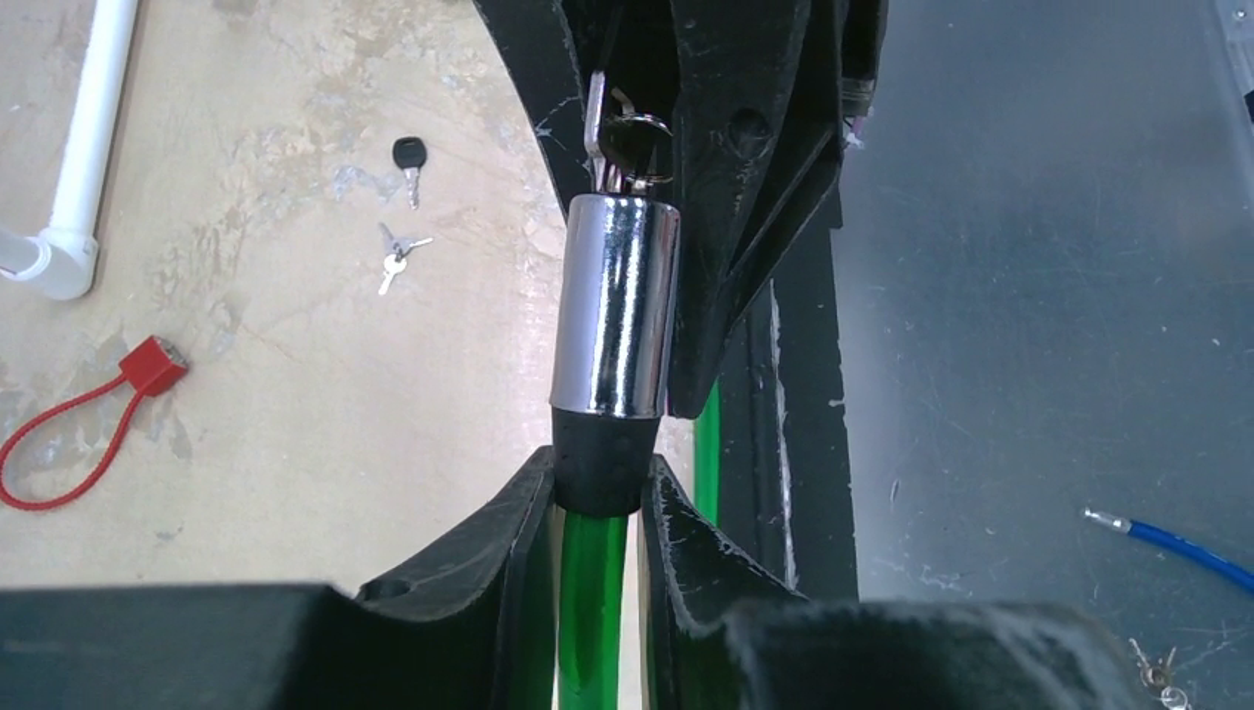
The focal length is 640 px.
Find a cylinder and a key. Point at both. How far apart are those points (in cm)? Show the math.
Cylinder: pixel (615, 314), depth ≈ 11.1 cm
Key: pixel (407, 148), depth ≈ 52.4 cm
Gap in the image plane ≈ 25.1 cm
Depth gap = 52.4 - 11.1 = 41.3 cm
Straight-line distance = sqrt(gap in the image plane^2 + depth gap^2) = sqrt(25.1^2 + 41.3^2) = 48.3 cm
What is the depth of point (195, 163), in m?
0.51
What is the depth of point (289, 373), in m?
0.47
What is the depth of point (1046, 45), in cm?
58.5
